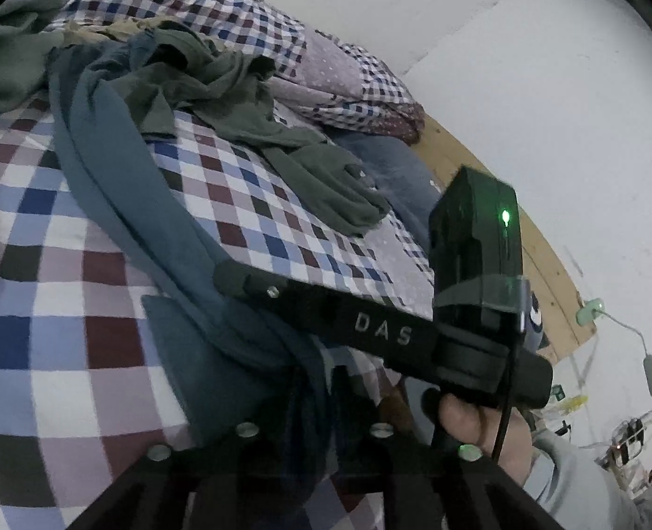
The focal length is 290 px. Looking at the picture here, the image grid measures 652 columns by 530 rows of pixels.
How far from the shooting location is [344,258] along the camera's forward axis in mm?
382

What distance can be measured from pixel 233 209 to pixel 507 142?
1.244 m

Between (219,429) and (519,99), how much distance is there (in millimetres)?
1533

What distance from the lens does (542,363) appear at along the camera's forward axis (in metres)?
0.102

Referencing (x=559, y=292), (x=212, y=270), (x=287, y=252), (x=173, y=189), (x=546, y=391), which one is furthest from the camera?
(x=559, y=292)

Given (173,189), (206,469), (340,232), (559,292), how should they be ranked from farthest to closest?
(559,292) > (340,232) > (173,189) > (206,469)

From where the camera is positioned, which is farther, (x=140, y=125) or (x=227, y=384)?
(x=140, y=125)

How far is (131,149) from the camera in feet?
0.444

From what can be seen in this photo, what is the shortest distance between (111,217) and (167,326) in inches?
3.01

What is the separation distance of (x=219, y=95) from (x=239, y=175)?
12.7cm

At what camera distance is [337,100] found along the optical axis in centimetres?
80.4

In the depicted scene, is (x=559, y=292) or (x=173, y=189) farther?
(x=559, y=292)

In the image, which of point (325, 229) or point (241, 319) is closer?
point (241, 319)

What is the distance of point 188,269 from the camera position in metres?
0.138

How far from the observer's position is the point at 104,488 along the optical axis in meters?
0.050

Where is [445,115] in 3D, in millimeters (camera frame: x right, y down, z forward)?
(573, -734, 1172)

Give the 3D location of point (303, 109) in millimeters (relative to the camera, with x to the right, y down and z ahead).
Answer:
(-62, -479, 792)

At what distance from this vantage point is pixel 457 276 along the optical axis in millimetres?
140

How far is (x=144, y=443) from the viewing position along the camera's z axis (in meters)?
0.072

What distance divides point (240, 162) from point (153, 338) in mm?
251

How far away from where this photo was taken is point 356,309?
99 mm

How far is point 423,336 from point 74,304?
140 mm

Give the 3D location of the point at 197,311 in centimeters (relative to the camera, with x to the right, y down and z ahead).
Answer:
(-6.1, 2.1, 12.7)
